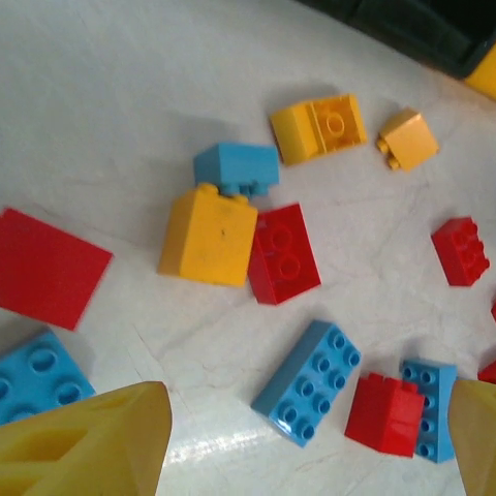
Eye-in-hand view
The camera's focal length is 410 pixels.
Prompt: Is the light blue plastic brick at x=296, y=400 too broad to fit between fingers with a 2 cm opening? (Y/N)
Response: Y.

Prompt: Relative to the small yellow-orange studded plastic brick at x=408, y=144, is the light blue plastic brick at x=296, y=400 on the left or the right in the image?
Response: left

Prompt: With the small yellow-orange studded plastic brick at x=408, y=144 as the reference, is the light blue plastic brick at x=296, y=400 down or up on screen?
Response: down

